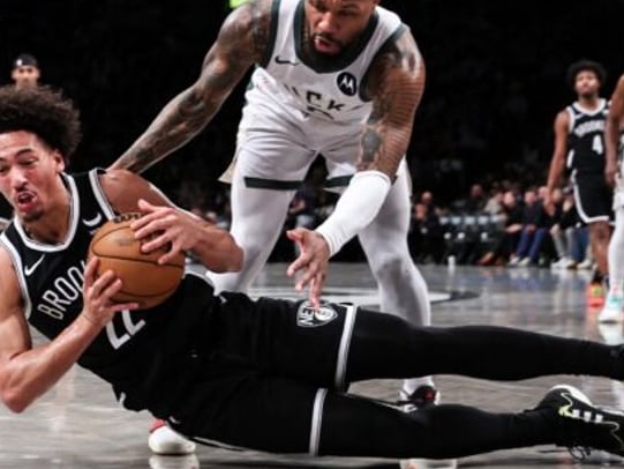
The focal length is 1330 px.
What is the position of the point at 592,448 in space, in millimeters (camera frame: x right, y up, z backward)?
(722, -551, -3438)

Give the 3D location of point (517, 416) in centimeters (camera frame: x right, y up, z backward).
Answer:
(51, -46, -334)

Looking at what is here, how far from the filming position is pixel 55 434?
3.96 m

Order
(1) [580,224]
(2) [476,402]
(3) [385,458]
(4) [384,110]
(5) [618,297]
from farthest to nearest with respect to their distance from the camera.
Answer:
(1) [580,224]
(5) [618,297]
(2) [476,402]
(4) [384,110]
(3) [385,458]

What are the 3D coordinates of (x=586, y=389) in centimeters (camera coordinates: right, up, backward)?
(101, -57, -493)

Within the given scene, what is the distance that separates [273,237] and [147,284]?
1.28 m

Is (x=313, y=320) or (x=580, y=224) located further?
(x=580, y=224)

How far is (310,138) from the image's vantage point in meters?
4.35

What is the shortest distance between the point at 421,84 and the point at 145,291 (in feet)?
3.98

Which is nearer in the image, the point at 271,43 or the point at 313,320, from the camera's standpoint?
the point at 313,320

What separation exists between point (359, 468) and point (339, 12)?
1246mm

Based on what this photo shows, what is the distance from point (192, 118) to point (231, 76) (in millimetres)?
177

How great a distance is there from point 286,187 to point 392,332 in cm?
113

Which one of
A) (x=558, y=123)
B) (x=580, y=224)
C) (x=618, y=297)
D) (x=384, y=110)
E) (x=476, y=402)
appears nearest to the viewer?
(x=384, y=110)

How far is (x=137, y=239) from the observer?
10.1 ft

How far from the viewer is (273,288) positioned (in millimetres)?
11582

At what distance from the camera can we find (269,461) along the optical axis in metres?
3.48

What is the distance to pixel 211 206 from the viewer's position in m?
23.7

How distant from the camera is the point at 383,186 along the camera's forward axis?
12.1 ft

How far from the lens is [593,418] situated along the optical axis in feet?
11.0

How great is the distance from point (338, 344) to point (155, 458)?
0.64 meters

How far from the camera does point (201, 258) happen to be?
134 inches

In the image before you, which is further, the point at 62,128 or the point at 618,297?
the point at 618,297
